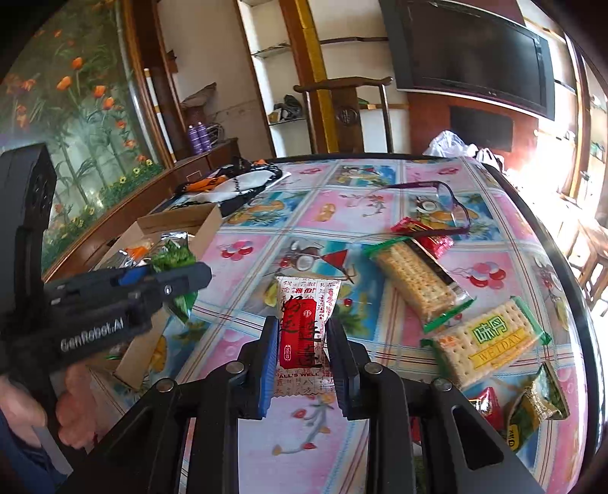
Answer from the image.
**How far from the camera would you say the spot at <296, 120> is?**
130cm

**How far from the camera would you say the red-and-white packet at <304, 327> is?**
11cm

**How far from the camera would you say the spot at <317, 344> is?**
11cm

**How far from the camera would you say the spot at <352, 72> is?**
106cm

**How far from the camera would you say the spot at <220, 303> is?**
23cm

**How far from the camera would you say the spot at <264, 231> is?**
33cm

